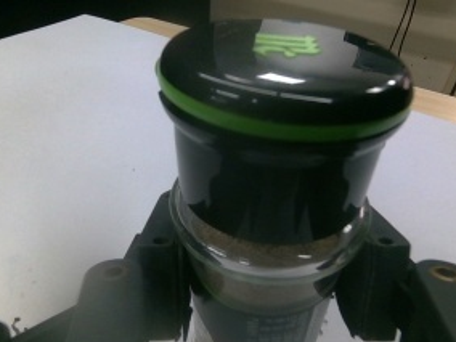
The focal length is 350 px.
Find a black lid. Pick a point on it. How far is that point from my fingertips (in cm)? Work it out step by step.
Where the fingertips would meet: at (253, 212), depth: about 11.2 cm
Black lid: at (280, 79), depth: about 4.0 cm
Ahead = object depth - fingertip depth = 4.0 - 11.2 = -7.2 cm
Right of the fingertips: about -0.3 cm
Down from the fingertips: about -1.9 cm
Straight-line distance = sqrt(ahead^2 + right^2 + down^2) = sqrt((-7.2)^2 + (-0.3)^2 + (-1.9)^2) = 7.5 cm
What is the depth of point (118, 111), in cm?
29.1
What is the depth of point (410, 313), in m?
0.065
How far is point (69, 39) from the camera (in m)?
0.420
